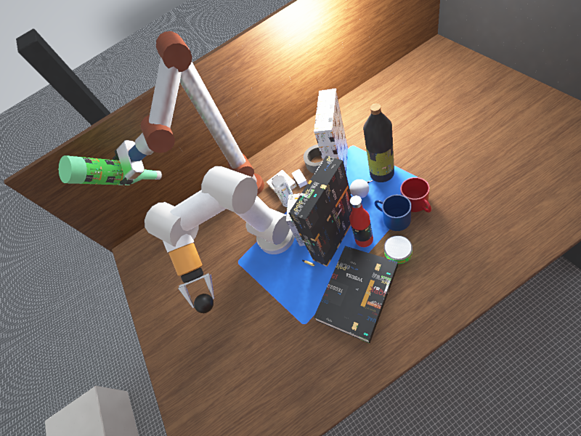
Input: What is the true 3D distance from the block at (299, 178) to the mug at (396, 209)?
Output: Approximately 1.2 ft.
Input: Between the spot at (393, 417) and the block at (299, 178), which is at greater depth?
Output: It would be the spot at (393, 417).
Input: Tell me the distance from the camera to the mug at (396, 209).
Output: It's 3.9 ft away.
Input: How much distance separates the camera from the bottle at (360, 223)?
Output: 3.4 ft, roughly.
